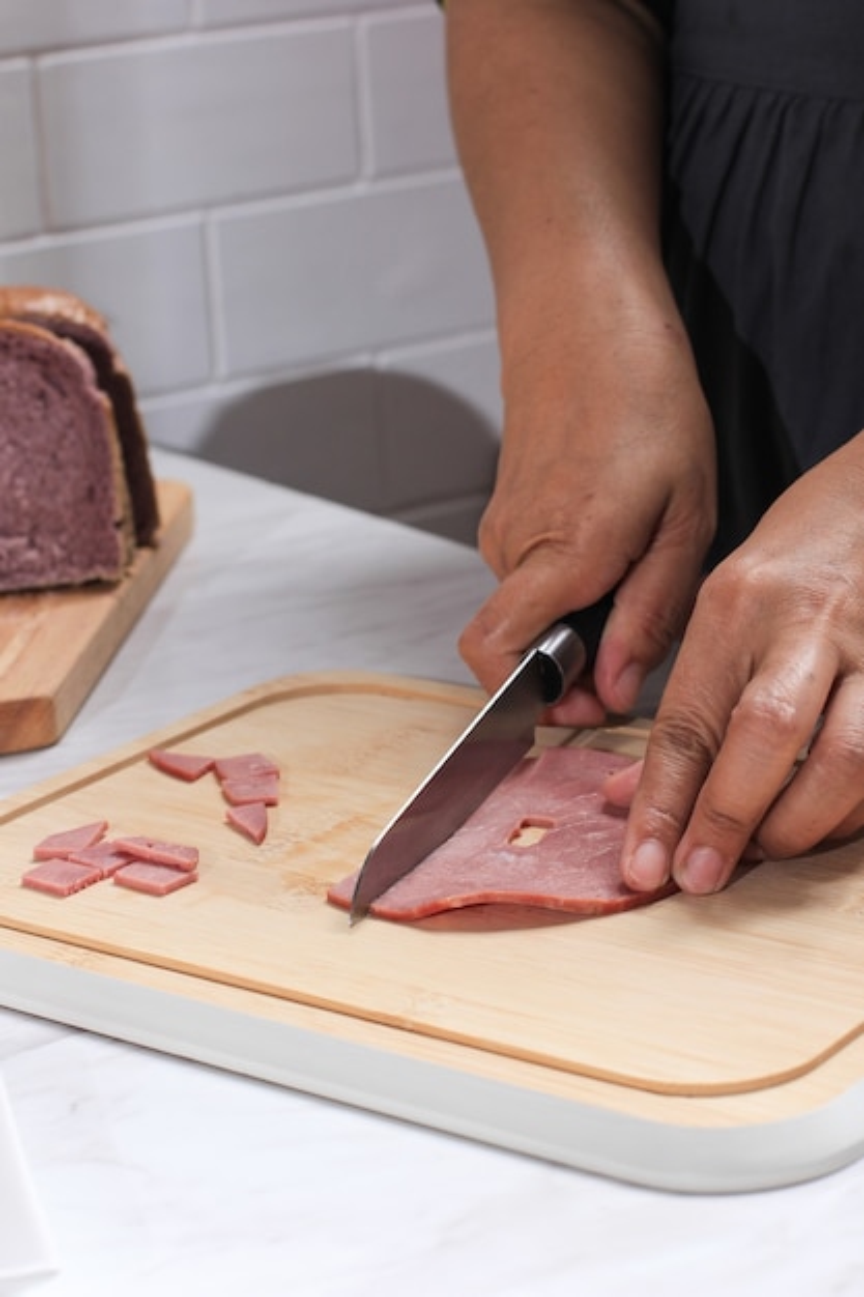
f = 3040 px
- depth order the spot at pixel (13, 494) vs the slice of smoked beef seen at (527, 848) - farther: The spot at pixel (13, 494)
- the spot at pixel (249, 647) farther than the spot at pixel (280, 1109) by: 0.310 m
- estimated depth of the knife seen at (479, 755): 0.880 m
